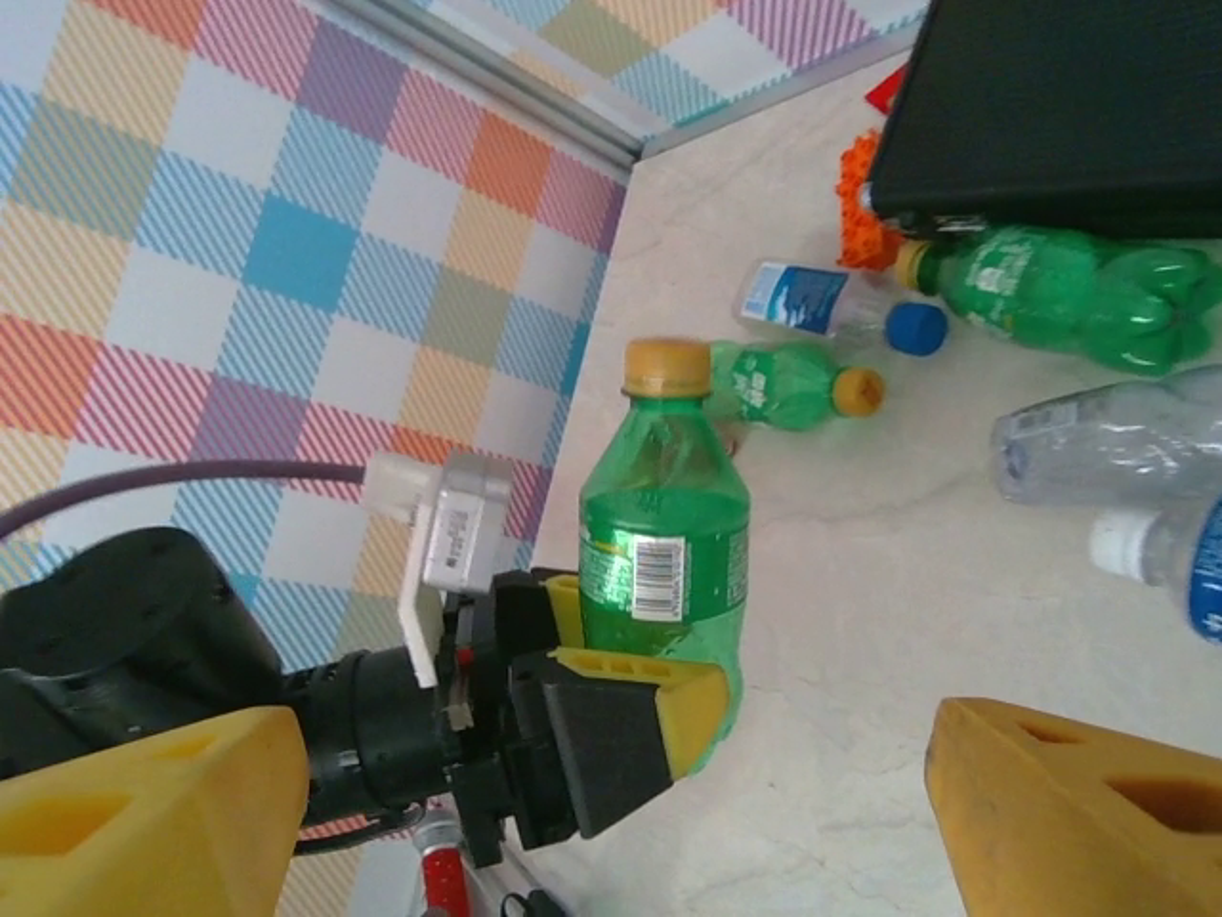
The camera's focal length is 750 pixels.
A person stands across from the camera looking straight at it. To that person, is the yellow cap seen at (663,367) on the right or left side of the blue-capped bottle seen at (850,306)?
right
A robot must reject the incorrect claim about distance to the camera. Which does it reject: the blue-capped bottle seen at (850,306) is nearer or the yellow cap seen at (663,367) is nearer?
the blue-capped bottle is nearer
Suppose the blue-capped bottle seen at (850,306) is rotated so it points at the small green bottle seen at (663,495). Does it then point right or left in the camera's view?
left
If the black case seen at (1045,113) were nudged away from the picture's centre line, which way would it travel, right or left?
right
